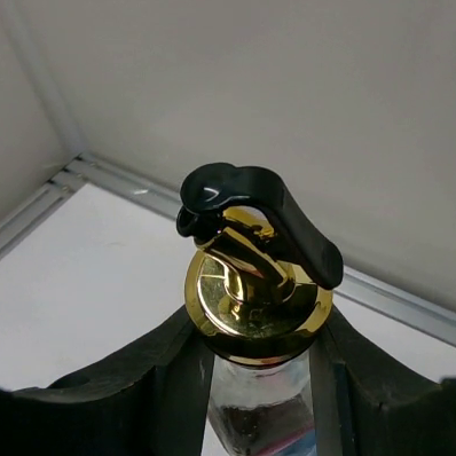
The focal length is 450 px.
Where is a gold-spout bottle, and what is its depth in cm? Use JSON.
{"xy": [265, 272], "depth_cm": 9.6}
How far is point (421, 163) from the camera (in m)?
0.406
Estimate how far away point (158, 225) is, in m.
0.607
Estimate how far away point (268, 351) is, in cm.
10.2
